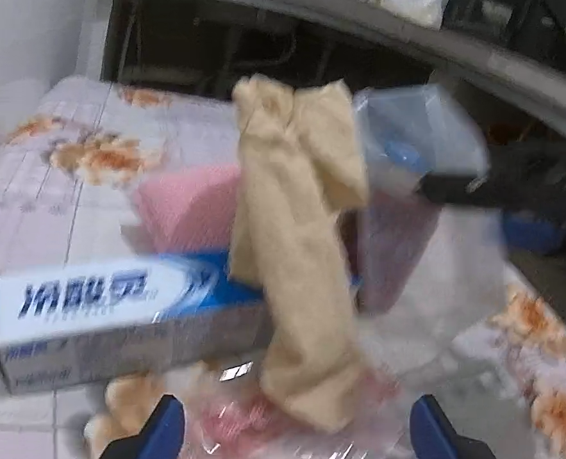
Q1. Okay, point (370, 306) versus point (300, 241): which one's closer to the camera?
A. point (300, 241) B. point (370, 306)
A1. A. point (300, 241)

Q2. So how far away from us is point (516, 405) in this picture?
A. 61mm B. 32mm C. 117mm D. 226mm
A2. D. 226mm

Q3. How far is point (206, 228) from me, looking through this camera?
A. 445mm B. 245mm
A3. B. 245mm

